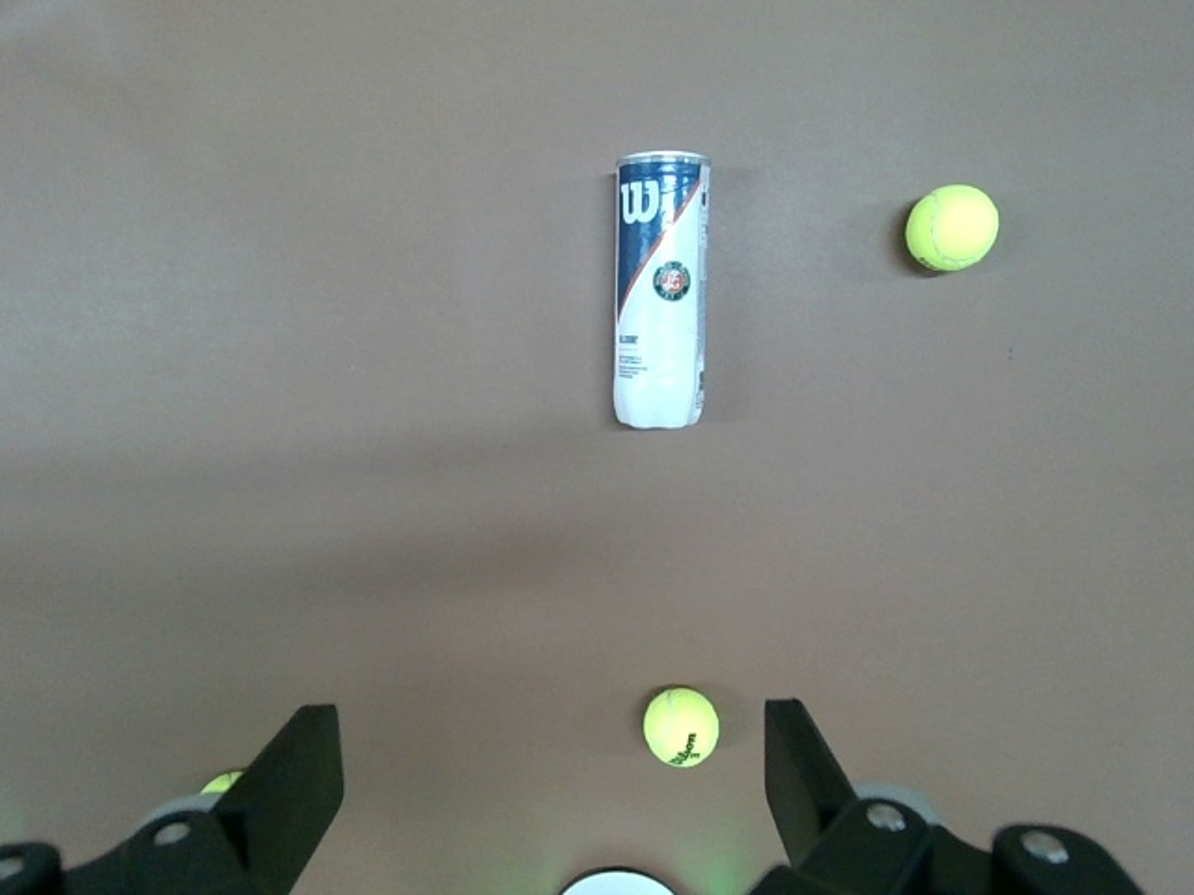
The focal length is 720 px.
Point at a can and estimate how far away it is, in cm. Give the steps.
Pixel: (661, 241)
Edges: (659, 428), (663, 152)
Size in the image = √((663 - 659)² + (428 - 152)²) = 276 px
Real size ≈ 20.9 cm
Depth = focal length · real size / size in the image = 720 · 20.9 / 276 = 54.5 cm
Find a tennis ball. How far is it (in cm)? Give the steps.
Pixel: (952, 232)
Edges: (951, 185), (951, 269)
Size in the image = 269 - 185 = 84 px
Real size ≈ 6.3 cm
Depth = focal length · real size / size in the image = 720 · 6.3 / 84 = 54.0 cm
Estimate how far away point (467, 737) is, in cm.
70.3
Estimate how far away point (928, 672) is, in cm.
67.1
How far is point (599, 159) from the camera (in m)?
0.599
